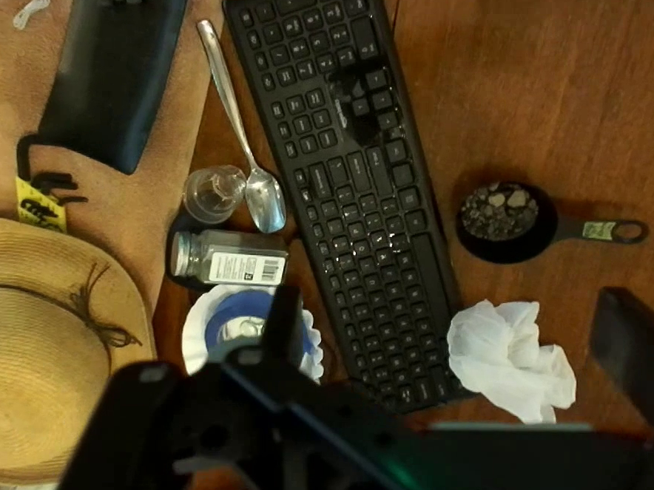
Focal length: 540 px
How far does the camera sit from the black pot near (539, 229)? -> approx. 517 mm
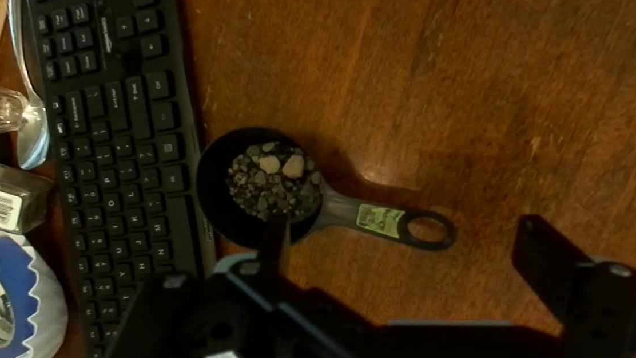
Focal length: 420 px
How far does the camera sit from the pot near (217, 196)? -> approx. 303 mm
